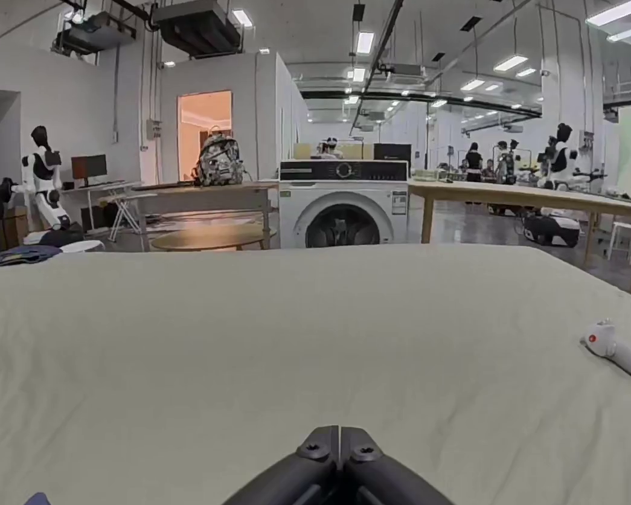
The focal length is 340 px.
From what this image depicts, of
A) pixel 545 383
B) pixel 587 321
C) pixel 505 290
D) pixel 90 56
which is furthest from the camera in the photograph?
pixel 90 56

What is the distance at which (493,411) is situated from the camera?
0.316m

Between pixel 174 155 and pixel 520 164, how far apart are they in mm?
6866

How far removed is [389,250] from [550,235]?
3.646 metres

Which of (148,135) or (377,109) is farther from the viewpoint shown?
(377,109)

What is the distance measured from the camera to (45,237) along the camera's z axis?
9.932 ft

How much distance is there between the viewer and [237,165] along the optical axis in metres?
1.764

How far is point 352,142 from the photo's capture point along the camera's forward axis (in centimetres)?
804.7

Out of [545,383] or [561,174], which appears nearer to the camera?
[545,383]

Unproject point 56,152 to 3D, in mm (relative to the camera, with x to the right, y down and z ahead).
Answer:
(-2970, -1191, 3137)

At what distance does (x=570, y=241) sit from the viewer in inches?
137.19

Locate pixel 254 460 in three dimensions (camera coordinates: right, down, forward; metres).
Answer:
(-0.060, 0.192, 0.278)

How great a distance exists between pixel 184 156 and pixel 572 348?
7.352 meters

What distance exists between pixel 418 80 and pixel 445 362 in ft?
29.740

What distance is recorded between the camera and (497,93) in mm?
7372

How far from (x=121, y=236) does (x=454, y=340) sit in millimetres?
5165

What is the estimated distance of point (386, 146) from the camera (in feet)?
25.352

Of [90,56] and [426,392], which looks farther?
[90,56]

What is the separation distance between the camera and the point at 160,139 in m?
6.265

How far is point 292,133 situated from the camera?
7876mm

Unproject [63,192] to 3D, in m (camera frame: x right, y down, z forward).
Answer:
(-4.050, -1.022, 4.558)

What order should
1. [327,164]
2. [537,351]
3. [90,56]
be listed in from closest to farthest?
[537,351]
[327,164]
[90,56]

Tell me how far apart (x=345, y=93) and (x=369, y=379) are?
8593mm
